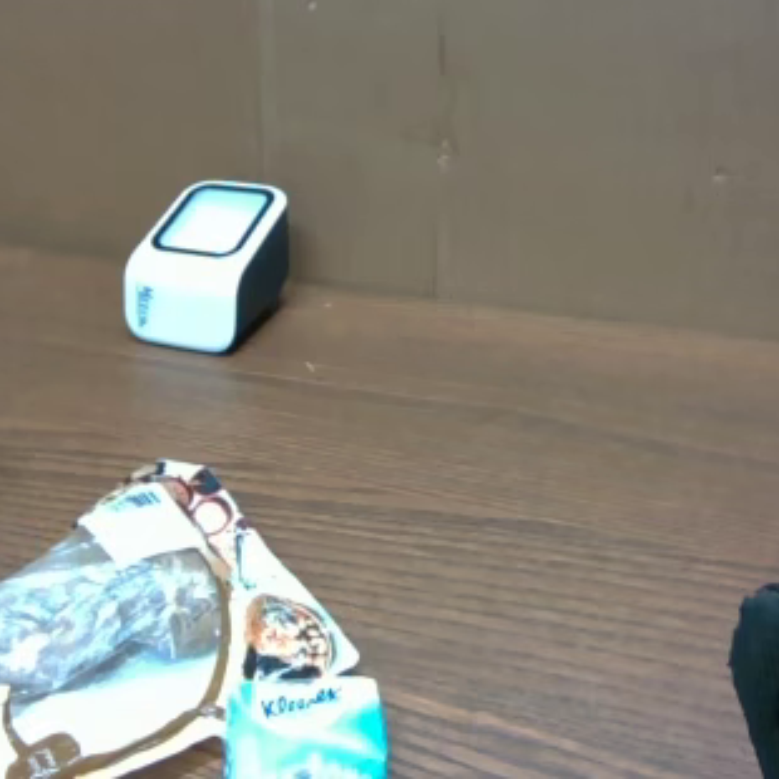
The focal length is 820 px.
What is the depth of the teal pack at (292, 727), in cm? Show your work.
Physical size ≈ 5.1 cm
Edge pixels: (227, 727), (383, 727)
Size in the image = 383 - 227 = 156 px
Distance = focal length · physical size / size in the image = 820 · 5.1 / 156 = 26.8 cm
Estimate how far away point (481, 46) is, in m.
0.57
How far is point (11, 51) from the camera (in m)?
0.71
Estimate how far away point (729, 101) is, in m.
0.53
